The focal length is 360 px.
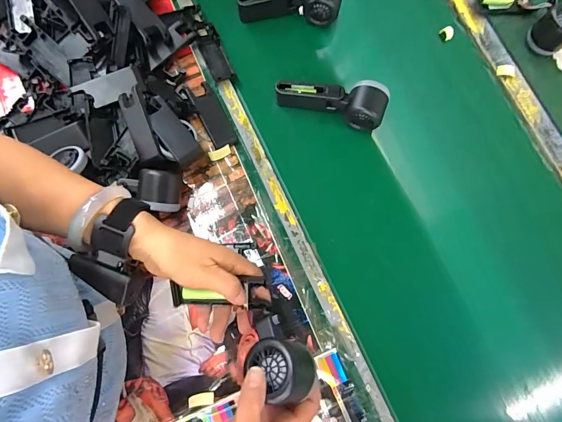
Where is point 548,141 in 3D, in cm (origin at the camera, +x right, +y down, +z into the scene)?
(41.7, -10.8, 58.2)

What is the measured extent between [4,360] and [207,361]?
30.6cm

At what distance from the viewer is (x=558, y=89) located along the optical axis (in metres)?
0.602

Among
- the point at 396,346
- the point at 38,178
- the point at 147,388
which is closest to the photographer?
the point at 38,178

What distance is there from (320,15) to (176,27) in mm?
232

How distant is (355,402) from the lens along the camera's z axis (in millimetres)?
473

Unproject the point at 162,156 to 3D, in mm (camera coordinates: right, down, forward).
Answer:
(-160, -72, 475)

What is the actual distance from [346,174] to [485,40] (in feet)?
1.040

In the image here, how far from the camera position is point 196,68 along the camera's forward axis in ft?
1.877

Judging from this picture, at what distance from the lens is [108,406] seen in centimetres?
37.8

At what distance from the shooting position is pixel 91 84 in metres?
0.484

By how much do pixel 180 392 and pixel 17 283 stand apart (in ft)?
1.033

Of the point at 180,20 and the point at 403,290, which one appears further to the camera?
the point at 403,290

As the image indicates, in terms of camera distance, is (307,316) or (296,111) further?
(296,111)

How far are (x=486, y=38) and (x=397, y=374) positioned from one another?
61.4cm

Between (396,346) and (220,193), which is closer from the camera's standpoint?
(220,193)

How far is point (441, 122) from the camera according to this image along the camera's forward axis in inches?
26.82

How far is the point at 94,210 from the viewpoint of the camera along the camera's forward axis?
31.7 centimetres

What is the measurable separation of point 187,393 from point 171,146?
13.08 inches

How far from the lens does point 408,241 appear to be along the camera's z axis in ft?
2.467

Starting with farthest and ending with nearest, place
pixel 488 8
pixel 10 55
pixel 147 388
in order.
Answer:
pixel 488 8 > pixel 10 55 > pixel 147 388

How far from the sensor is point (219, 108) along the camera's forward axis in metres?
0.550

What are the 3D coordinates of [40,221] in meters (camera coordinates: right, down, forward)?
(-0.223, 0.010, 0.320)
